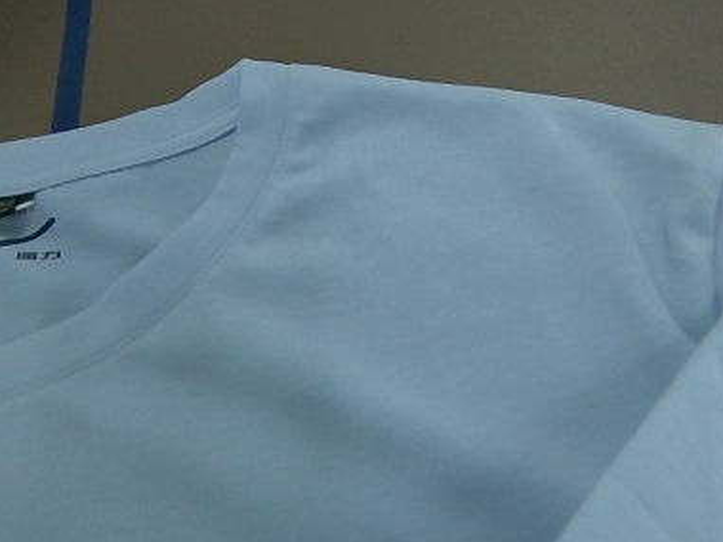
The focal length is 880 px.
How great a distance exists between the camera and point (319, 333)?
0.264 metres

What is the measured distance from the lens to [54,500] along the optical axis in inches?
10.02

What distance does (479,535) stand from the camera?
8.98 inches

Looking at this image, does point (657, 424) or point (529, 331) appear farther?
point (529, 331)

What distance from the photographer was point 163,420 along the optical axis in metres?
0.260

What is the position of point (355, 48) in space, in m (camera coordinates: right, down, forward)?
(-0.002, -0.080, 0.315)

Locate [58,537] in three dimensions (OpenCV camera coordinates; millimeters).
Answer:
(-81, 71, 250)

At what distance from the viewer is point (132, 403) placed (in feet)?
0.869

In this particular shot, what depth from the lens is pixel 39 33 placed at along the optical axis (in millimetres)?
347

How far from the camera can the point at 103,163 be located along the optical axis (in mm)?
309

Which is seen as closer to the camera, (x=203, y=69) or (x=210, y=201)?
(x=210, y=201)

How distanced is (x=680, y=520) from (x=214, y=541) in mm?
119

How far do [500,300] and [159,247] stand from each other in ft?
0.366

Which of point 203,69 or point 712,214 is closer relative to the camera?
point 712,214

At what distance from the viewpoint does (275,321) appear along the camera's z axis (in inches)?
10.58

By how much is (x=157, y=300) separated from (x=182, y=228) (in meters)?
0.026

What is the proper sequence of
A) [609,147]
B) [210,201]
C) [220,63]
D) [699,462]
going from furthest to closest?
[220,63] > [210,201] > [609,147] > [699,462]

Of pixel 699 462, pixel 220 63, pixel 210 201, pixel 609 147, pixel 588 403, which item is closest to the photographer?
pixel 699 462

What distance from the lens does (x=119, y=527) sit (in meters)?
0.248

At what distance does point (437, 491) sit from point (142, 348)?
100 millimetres

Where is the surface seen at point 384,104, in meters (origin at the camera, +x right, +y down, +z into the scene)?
(0.008, -0.057, 0.300)

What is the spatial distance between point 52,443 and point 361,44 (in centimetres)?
16.6

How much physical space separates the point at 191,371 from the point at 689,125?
0.172 m
